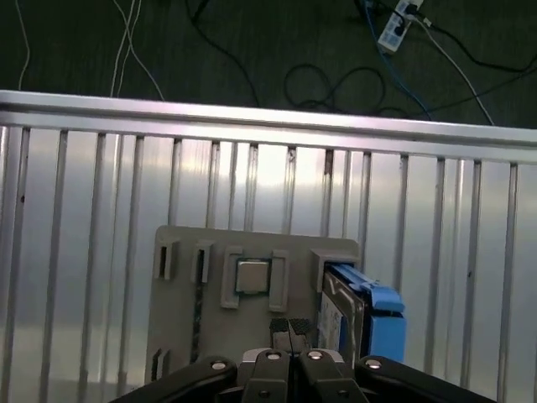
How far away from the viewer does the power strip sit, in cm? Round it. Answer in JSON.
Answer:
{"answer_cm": 118}
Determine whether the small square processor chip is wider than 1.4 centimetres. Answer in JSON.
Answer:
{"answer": true}
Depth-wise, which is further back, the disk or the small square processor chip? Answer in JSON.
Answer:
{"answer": "small square processor chip"}
